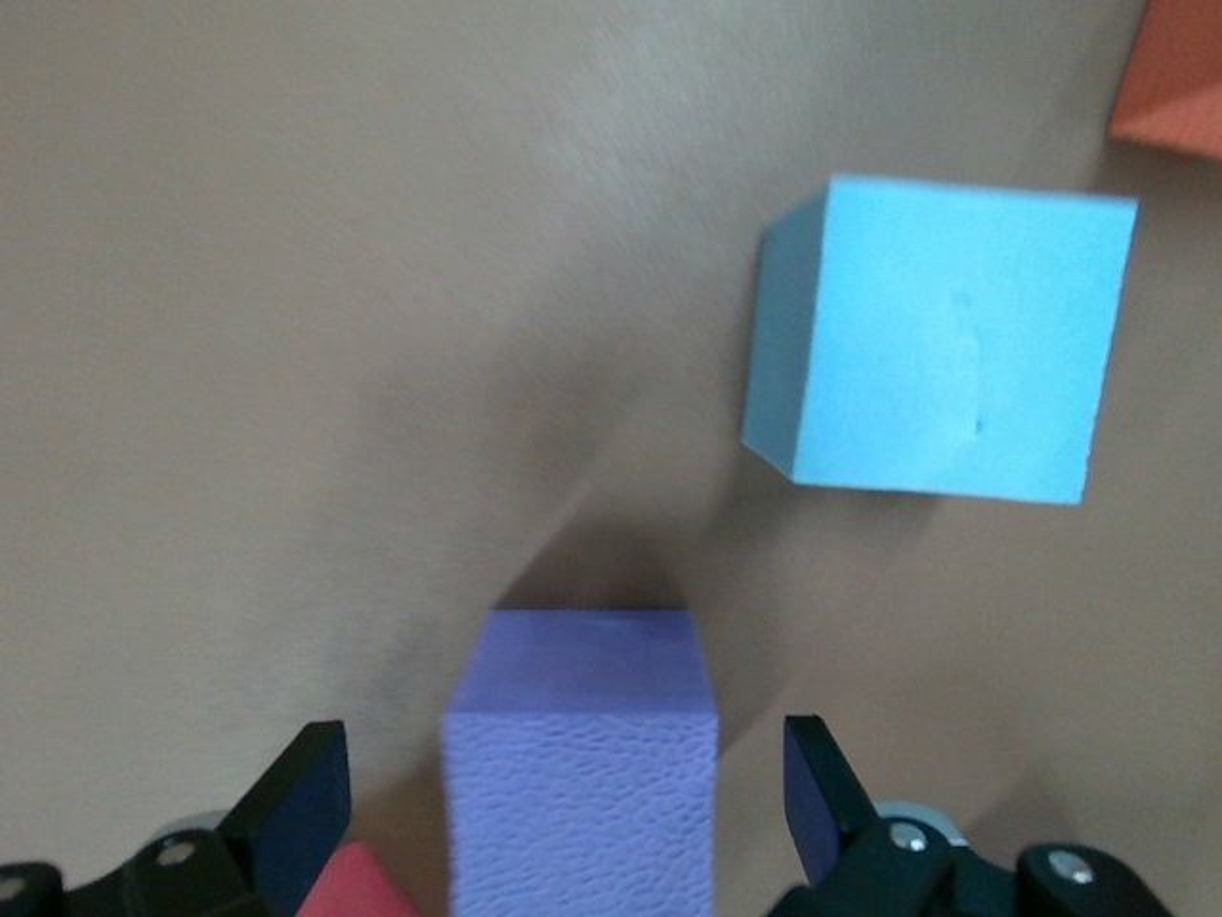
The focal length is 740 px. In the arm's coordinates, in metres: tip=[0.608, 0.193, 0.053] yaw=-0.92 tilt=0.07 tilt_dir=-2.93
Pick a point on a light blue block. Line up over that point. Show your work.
Light blue block: pixel (936, 342)
Where the gripper would land: (566, 730)
Error right in the picture ≈ 0.076 m
Error up in the picture ≈ 0.084 m
Picture right, in the arm's axes = (cos(yaw), sin(yaw)) = (cos(-0.92), sin(-0.92)) = (0.606, -0.796)
Picture up, in the arm's axes = (-sin(yaw), cos(yaw)) = (0.796, 0.606)
Move = error right × picture right + error up × picture up = 0.076 × (0.606, -0.796) + 0.084 × (0.796, 0.606) = (0.113, -0.010) m
Target = tip + move = (0.608, 0.193) + (0.113, -0.010) = (0.721, 0.183) m
Length of the move = √(0.113² + (-0.010)²) = 0.113 m
Lined up already (within 0.02 m)? 0.113 ≥ 0.02, so no
